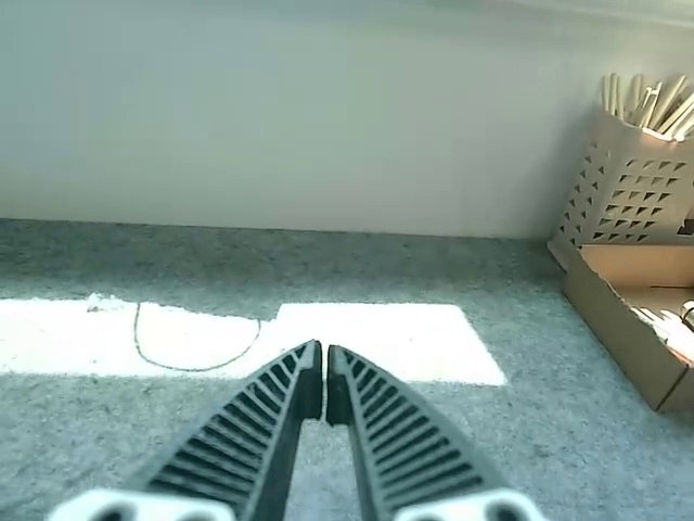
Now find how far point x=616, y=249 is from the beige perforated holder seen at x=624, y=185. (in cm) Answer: 6.1 cm.
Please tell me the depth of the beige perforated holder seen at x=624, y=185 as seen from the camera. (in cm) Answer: 43.2 cm.
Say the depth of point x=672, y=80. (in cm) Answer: 44.9 cm.
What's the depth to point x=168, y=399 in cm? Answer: 32.6 cm.
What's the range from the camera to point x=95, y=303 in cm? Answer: 39.4 cm.
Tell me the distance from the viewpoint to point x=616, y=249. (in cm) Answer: 45.7 cm.
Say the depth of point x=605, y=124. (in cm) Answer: 44.0 cm.
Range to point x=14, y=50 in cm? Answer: 38.4 cm.
